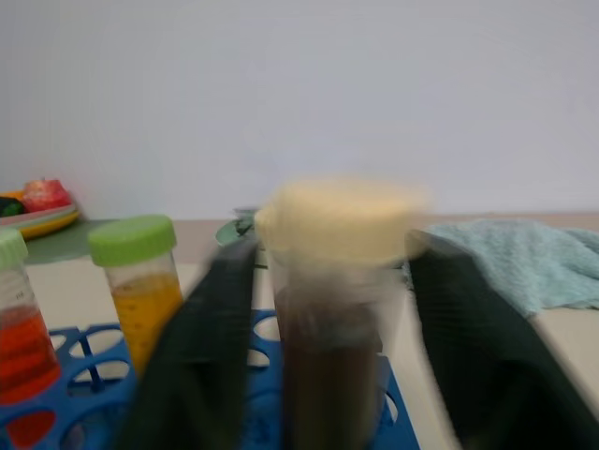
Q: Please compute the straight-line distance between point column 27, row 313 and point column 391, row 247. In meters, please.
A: 0.16 m
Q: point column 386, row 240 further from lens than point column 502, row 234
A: no
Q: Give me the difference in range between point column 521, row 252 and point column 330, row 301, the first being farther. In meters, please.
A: 0.21 m
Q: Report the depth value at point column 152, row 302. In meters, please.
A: 0.15 m
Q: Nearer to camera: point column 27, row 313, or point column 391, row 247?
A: point column 391, row 247
